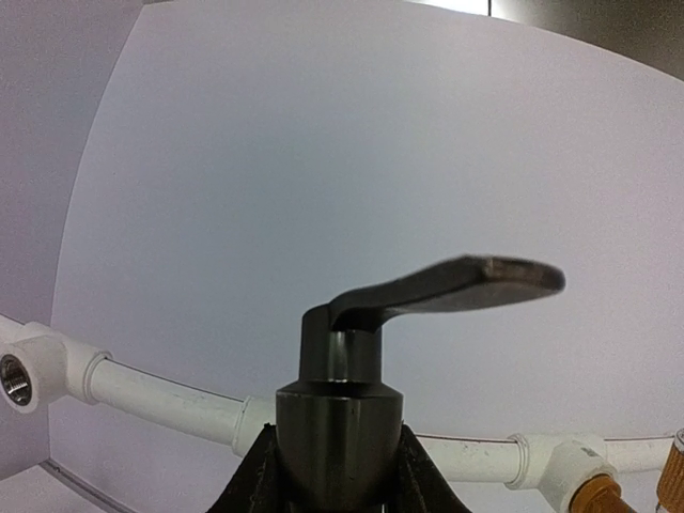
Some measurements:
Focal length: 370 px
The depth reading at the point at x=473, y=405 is 43 cm.
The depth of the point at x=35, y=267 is 47 cm.
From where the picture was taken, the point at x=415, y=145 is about 47 cm away.
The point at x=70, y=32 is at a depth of 41 cm.
